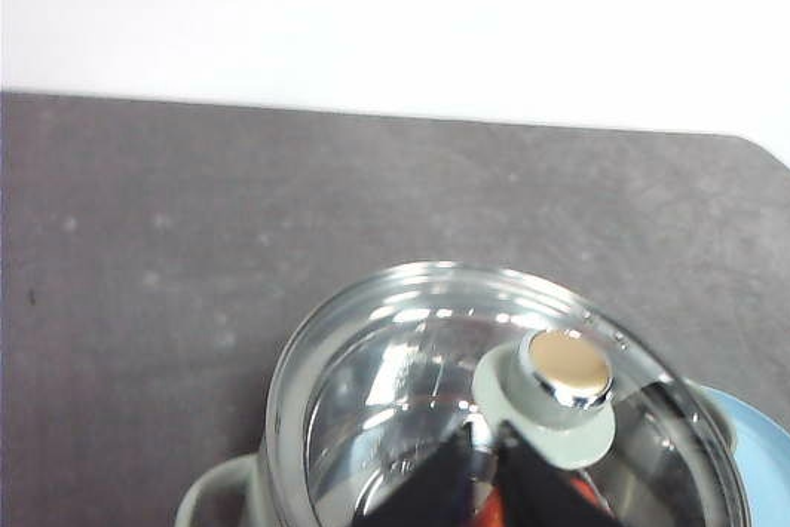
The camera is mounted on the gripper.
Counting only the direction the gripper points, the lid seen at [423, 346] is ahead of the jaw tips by 0.252 metres.
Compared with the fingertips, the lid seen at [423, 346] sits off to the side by 0.037 metres to the left.
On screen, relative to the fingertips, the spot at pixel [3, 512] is lower.
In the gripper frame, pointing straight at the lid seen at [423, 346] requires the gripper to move down.
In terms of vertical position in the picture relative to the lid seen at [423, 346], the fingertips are further down.
